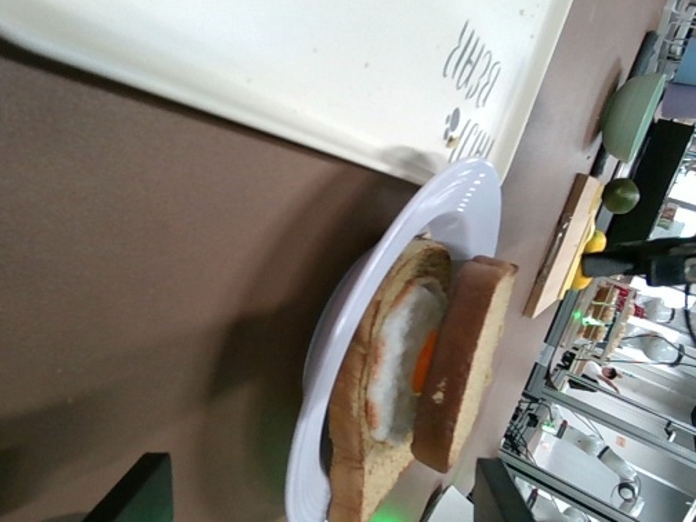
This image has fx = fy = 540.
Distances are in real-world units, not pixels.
Could you work out the distance between the spot at (x=60, y=25) and the spot at (x=166, y=224)? Round it. 0.06 meters.
Can you see whether the spot at (x=60, y=25) or the spot at (x=166, y=224) is farther from the camera? The spot at (x=166, y=224).
Compute the depth of the spot at (x=79, y=102) in camera coordinates. Round it. 0.12 meters.
what is distance of the spot at (x=442, y=500) to the camera
Round it. 0.77 meters.
